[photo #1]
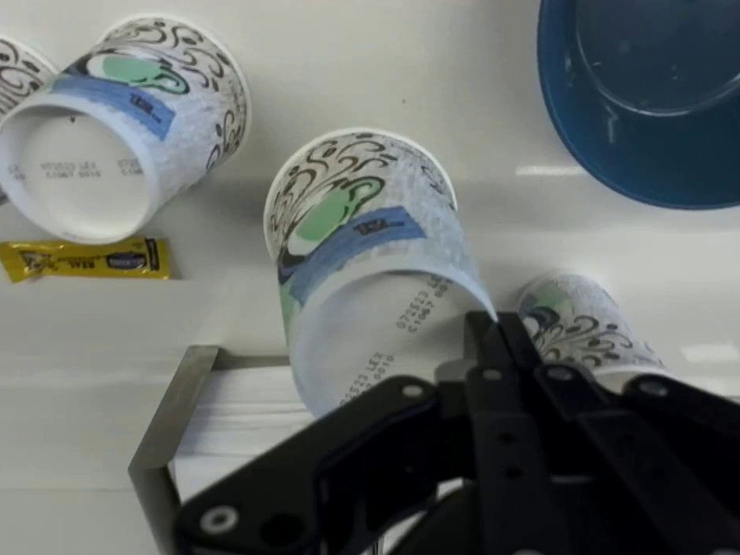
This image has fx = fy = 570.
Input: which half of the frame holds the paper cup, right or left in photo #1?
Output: left
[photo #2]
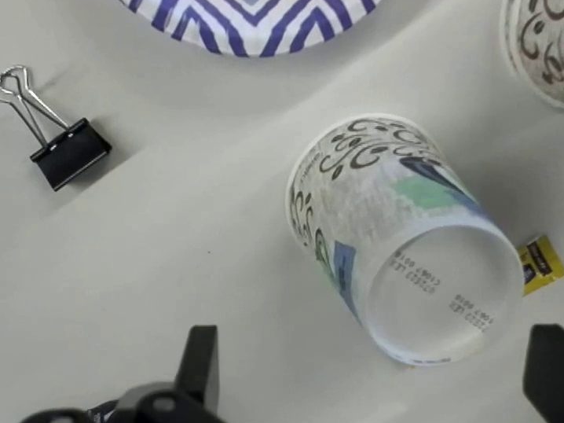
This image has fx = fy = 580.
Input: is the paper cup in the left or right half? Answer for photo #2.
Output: right
